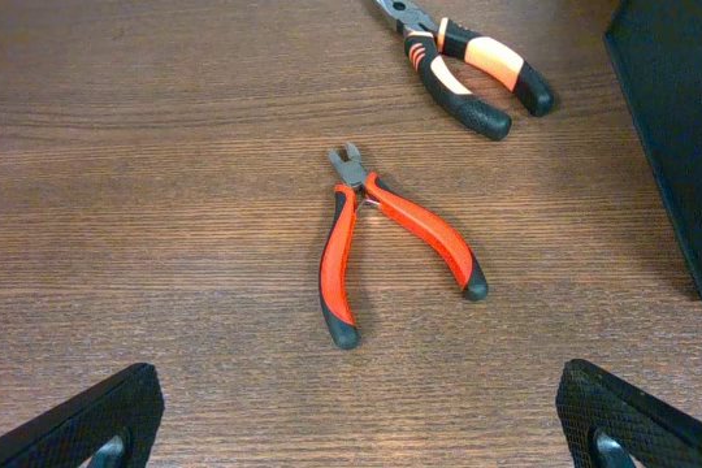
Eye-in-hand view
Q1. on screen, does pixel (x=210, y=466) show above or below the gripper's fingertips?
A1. below

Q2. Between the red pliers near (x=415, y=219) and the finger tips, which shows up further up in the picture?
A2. the red pliers near (x=415, y=219)

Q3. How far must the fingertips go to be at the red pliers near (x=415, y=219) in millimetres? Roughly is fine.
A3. about 118 millimeters

